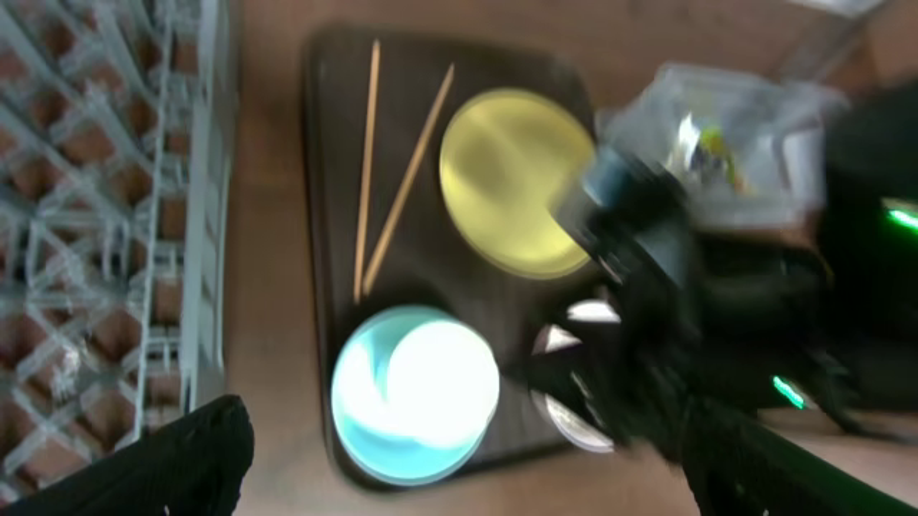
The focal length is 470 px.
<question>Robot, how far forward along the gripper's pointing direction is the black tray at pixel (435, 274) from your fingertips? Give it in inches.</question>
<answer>Looks like 11.6 in.</answer>
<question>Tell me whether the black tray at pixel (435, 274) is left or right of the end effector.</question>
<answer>Pretty sure it's left.</answer>
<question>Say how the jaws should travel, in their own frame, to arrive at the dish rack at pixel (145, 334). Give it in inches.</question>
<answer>Measured from the fingertips in the tool frame, the dish rack at pixel (145, 334) lies 8.5 in to the left, 4.5 in down and 7.4 in forward.</answer>
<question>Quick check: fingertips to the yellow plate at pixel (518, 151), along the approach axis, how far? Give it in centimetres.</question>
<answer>Around 40.5 cm forward.</answer>
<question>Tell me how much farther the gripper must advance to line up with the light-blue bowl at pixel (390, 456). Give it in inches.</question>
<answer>6.8 in from the fingertips.</answer>
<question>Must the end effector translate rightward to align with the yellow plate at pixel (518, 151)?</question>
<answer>yes</answer>
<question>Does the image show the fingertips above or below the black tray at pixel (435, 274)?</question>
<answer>In the image, the fingertips are below the black tray at pixel (435, 274).</answer>
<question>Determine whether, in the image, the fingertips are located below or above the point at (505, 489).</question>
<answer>The fingertips appear above the point at (505, 489) in the image.</answer>
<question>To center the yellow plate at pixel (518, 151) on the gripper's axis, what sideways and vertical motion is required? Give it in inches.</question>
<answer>The alignment correction needed for the yellow plate at pixel (518, 151) in the tool frame is 2.2 in to the right and 1.5 in down.</answer>
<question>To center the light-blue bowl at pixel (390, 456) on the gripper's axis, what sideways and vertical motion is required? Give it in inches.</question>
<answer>In the gripper's own frame, pointing the fingers straight at the light-blue bowl at pixel (390, 456) calls for a shift of 2.1 in to the left and 8.3 in down.</answer>
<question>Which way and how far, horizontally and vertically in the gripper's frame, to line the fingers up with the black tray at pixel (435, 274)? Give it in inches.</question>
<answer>To line the gripper up with the black tray at pixel (435, 274) in its own frame, it should move 1.0 in to the left and 4.8 in down.</answer>
